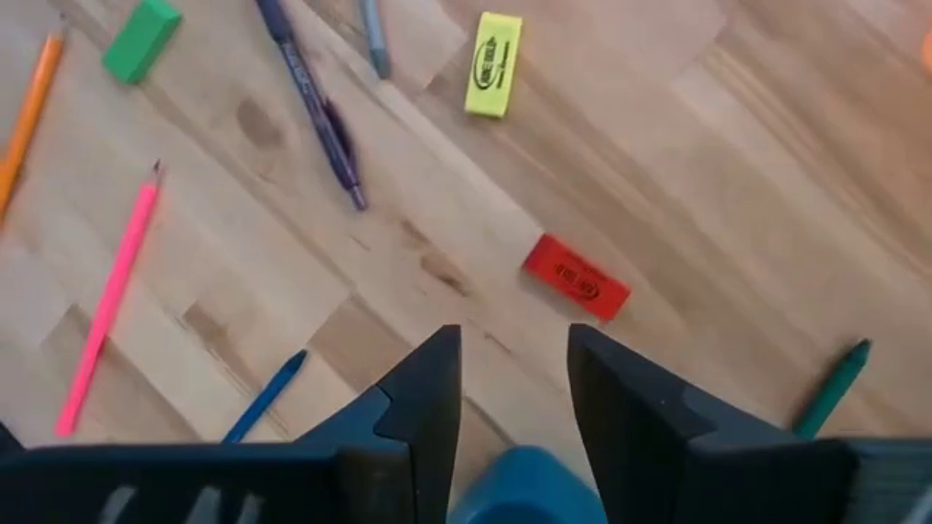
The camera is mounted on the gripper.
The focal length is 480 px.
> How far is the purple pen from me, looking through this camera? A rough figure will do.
Looks like 24 cm.
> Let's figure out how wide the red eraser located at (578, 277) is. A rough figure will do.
Around 2 cm across.
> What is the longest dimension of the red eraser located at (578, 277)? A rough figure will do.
It comes to about 5 cm.
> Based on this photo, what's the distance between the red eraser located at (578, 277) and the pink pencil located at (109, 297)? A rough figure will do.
27 cm or so.
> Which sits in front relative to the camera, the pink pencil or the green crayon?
Should be the green crayon.
